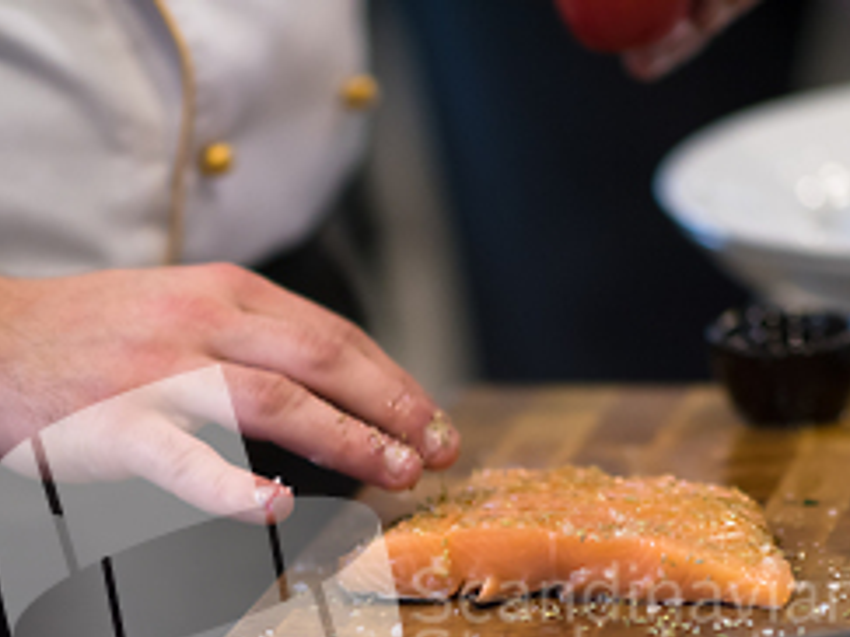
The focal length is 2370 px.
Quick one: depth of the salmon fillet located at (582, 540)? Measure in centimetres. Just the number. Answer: 79.8
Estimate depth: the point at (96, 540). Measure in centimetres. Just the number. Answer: 90.2
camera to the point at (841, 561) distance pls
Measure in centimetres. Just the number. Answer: 81.5
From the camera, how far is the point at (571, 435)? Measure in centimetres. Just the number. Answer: 96.5
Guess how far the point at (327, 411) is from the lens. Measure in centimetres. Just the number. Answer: 80.5
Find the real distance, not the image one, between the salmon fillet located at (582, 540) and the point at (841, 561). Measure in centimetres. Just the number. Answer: 9.2
